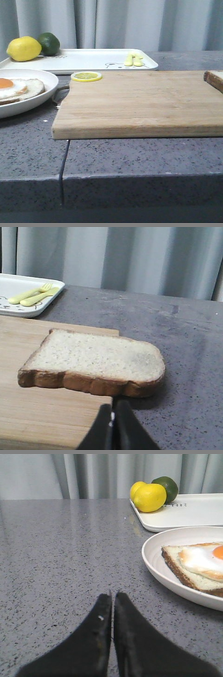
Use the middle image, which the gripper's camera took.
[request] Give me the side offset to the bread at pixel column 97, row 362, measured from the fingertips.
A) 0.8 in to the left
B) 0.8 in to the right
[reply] A)
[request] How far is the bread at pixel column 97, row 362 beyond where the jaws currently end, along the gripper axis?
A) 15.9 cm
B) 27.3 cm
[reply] A)
